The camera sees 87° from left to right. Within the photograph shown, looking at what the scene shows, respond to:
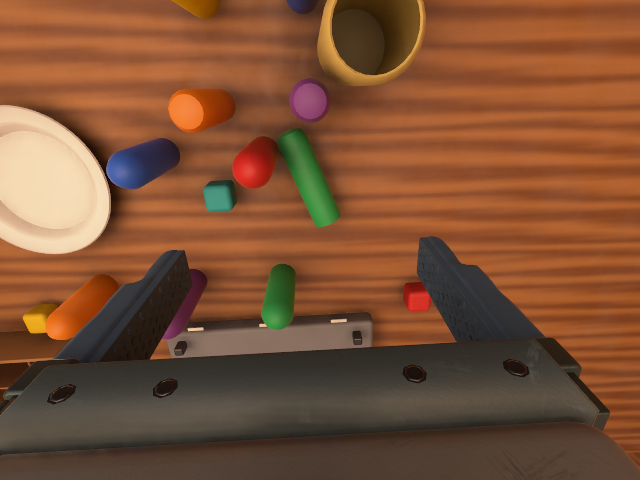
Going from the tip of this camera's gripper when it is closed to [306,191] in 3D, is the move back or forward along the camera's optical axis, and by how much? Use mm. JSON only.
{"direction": "forward", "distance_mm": 148}

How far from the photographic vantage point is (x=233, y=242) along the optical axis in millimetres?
359

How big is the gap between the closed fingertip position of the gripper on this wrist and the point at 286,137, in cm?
16.4

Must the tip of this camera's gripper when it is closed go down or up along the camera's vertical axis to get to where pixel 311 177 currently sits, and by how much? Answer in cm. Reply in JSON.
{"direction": "up", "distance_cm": 6.7}

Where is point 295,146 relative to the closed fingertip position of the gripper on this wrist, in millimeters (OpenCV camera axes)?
(-14, -92, 129)

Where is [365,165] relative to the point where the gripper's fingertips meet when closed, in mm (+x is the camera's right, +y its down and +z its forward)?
(53, -84, 166)

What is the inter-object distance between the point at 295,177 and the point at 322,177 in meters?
0.025

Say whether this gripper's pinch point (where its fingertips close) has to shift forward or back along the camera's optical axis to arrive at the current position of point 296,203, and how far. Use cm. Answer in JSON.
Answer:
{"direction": "forward", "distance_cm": 18.0}

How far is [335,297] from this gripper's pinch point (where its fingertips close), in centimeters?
23.7

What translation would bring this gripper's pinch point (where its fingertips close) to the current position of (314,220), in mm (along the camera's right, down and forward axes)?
(2, -30, 165)

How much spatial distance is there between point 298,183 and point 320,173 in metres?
0.022

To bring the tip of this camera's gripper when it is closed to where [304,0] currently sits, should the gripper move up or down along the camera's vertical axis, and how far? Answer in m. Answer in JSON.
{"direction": "up", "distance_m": 0.178}

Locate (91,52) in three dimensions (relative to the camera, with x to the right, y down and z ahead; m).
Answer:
(-0.193, -0.158, 0.283)

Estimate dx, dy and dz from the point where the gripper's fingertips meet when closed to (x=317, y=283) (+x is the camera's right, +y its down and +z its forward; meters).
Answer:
(0.005, 0.039, 0.220)

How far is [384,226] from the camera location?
14.05 inches

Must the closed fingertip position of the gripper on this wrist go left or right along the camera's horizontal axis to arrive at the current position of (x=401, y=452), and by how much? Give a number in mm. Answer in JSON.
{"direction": "right", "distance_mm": 21}

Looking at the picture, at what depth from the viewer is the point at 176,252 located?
15.6cm

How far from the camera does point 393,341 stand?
422mm

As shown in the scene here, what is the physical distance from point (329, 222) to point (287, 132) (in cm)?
9.1

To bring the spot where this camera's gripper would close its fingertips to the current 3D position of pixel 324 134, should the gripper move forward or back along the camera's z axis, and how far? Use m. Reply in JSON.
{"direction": "forward", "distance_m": 0.153}
